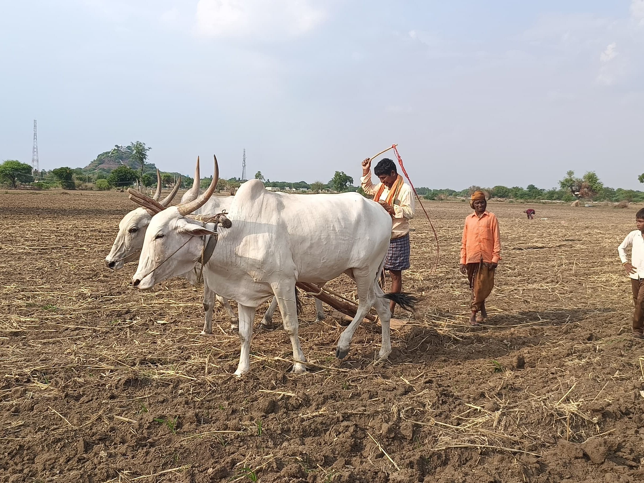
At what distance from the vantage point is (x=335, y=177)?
68.6 metres

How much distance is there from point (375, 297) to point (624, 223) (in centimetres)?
2534

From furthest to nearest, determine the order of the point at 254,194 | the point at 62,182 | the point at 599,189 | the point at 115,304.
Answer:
the point at 599,189
the point at 62,182
the point at 115,304
the point at 254,194

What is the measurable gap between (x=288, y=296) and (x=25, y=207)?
83.9 feet

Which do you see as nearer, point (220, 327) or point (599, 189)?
point (220, 327)

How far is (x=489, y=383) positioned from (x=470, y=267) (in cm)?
230

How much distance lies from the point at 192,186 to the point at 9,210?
846 inches

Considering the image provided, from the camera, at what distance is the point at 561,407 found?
4062 millimetres

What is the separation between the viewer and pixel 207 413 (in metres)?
3.88

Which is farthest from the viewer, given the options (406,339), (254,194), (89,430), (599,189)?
(599,189)

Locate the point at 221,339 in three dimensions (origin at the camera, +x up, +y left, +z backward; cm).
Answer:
(-110, 113, -581)

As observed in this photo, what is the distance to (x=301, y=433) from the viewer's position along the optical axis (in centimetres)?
368

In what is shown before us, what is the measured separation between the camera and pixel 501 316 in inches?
280

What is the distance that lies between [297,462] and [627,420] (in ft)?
8.35

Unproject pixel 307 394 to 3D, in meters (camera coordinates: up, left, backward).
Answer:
(-1.25, 0.12, -4.27)

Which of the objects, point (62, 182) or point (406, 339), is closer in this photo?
point (406, 339)

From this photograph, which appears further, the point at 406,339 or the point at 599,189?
the point at 599,189

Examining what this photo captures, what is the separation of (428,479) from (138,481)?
1.75m

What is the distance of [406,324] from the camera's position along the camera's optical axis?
6411 mm

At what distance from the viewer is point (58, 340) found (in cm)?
549

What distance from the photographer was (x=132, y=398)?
4121mm

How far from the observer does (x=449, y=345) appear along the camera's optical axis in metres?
5.76

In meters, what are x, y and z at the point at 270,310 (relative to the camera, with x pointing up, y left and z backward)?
(-0.84, 0.63, -6.38)
